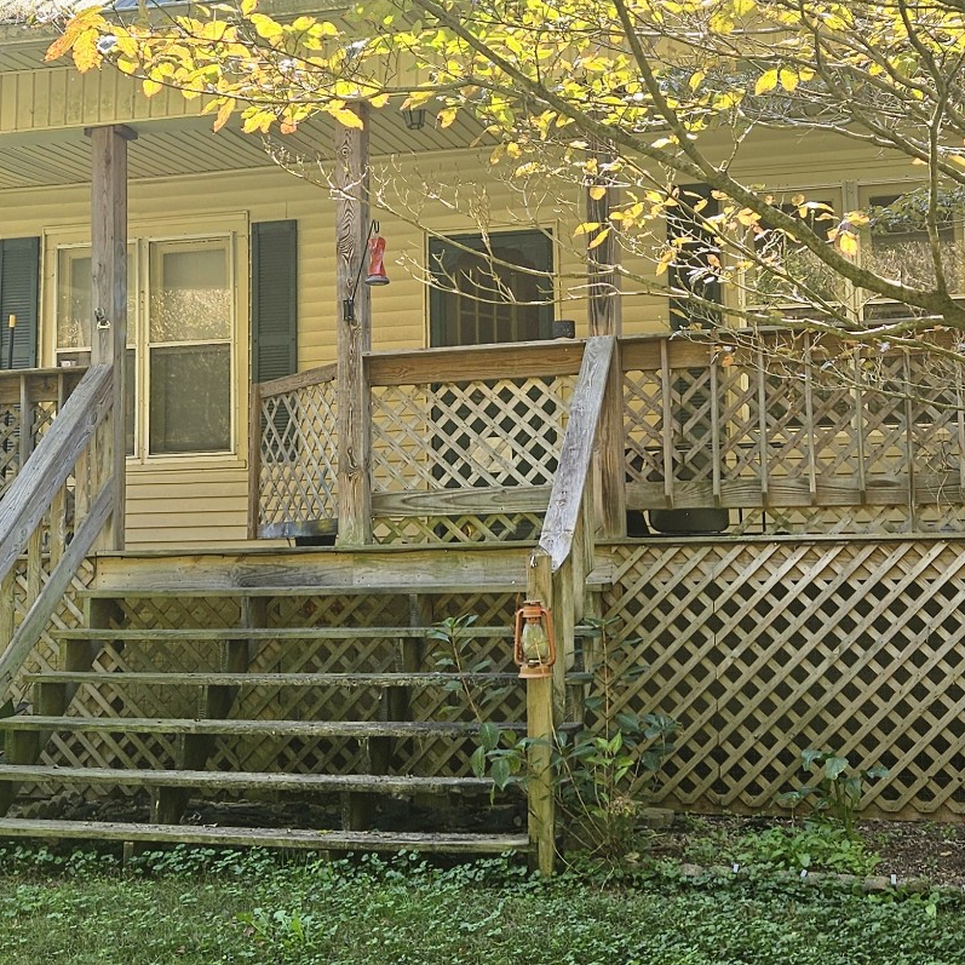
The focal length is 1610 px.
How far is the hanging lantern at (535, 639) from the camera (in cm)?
688.3
